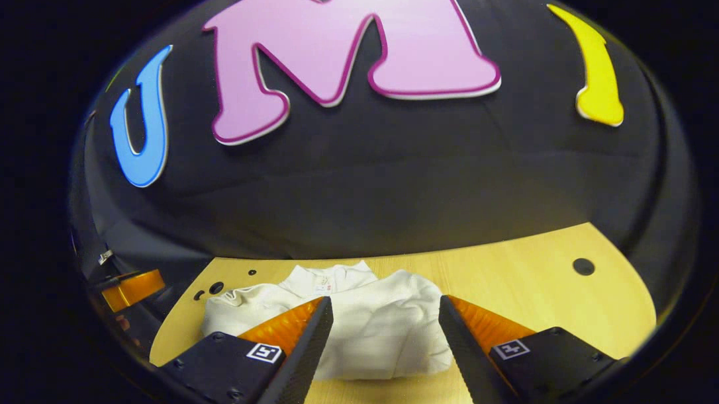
The camera sees the spot at (440,270) at a depth of 35.7 cm.
From where the picture was taken, the wall located at (375,186) is about 30.7 cm away.
The z-distance from the camera to the spot at (504,86) is 18.1 cm.
The depth of the spot at (486,211) is 31.3 cm.
The distance from the camera to the spot at (238,89) comes out to 20.3 cm.
In camera coordinates, the spot at (198,217) has a depth of 41.2 cm.
The wall located at (375,186) and the spot at (521,285) are 32.3 cm apart.
